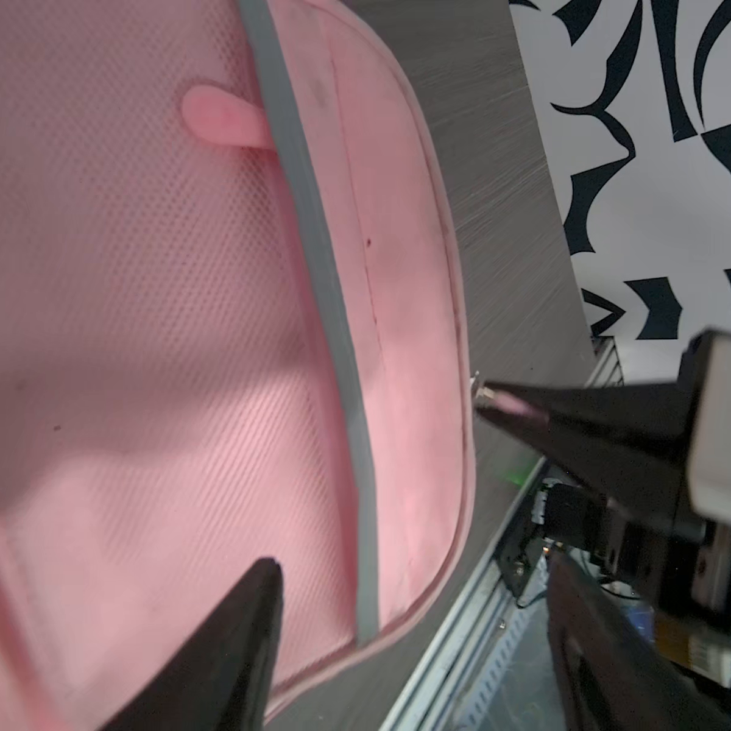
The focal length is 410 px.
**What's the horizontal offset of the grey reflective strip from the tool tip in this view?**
left by 0.037 m

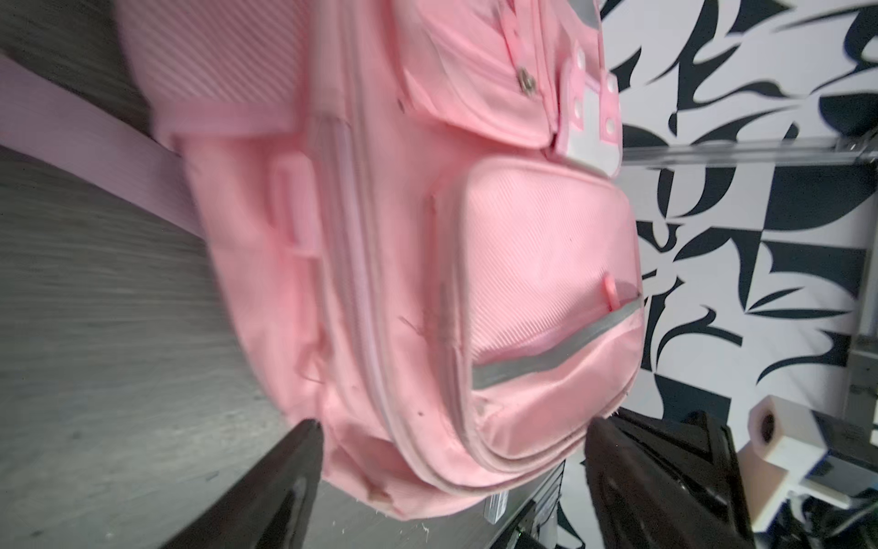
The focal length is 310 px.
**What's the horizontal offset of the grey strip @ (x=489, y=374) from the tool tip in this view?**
right by 0.019 m

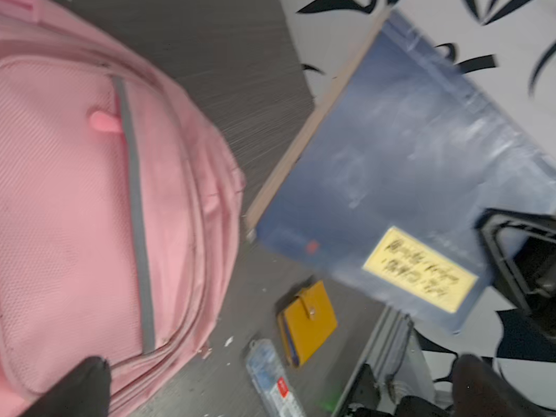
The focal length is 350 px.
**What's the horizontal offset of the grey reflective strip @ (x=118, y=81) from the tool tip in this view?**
left by 0.126 m

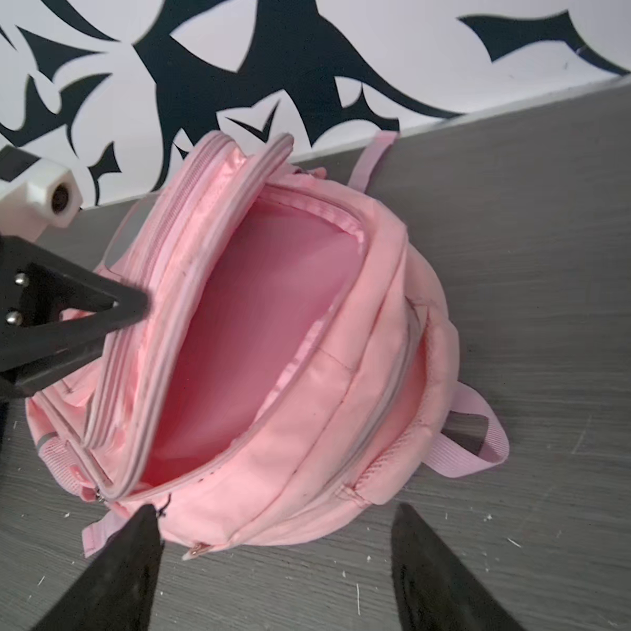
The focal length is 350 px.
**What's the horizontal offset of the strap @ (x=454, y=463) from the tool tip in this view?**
right by 0.128 m

